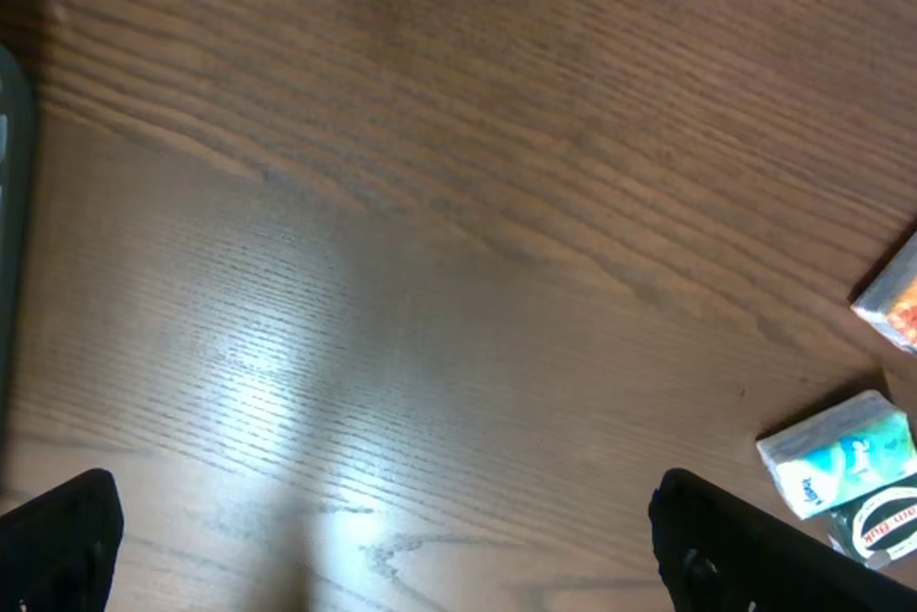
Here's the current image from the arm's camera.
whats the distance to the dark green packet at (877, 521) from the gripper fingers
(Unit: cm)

about 41.6 centimetres

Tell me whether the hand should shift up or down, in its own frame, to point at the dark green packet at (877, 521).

down

